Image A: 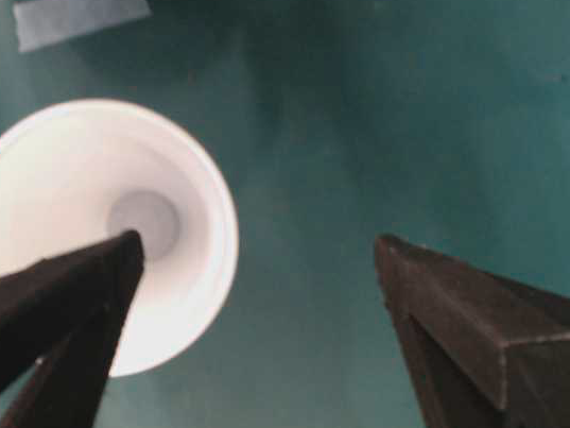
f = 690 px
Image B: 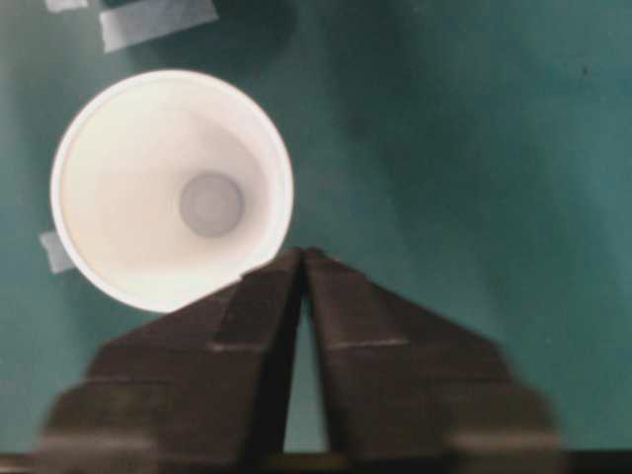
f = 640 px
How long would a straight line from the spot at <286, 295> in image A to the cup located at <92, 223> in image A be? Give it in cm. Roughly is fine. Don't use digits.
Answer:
eight centimetres
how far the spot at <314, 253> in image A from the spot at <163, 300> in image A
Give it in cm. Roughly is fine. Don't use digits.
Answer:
six centimetres
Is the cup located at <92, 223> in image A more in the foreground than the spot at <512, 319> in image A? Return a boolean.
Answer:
false
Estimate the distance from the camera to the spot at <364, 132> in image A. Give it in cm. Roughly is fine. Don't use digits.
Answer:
twenty-eight centimetres
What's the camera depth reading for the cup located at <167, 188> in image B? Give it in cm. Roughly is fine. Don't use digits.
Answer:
twenty-eight centimetres
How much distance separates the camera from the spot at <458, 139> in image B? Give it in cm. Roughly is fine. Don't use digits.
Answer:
twenty-nine centimetres
